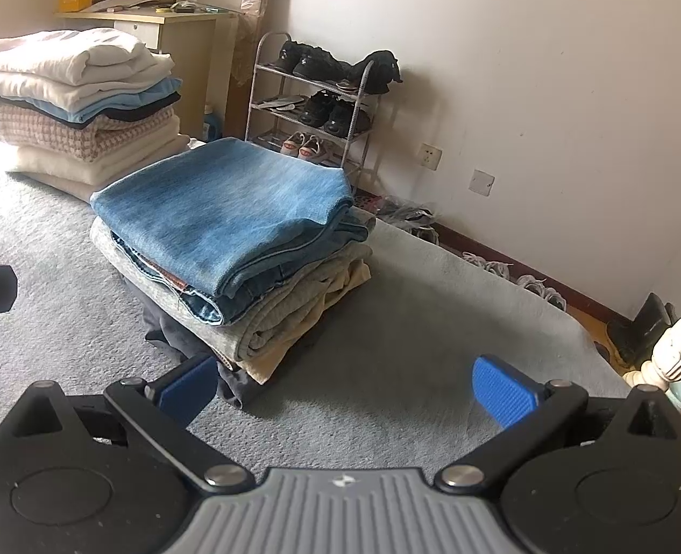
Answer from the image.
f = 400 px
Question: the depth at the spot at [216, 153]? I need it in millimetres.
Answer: 358 millimeters.

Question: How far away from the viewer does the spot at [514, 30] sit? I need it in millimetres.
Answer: 1052 millimeters.

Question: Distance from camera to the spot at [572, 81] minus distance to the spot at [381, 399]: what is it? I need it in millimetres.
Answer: 734 millimeters.

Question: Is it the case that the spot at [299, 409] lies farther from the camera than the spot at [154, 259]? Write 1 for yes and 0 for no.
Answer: 1

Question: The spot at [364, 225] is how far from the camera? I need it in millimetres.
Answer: 321 millimeters.

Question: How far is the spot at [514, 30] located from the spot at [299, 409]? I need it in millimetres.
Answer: 1327 millimeters.

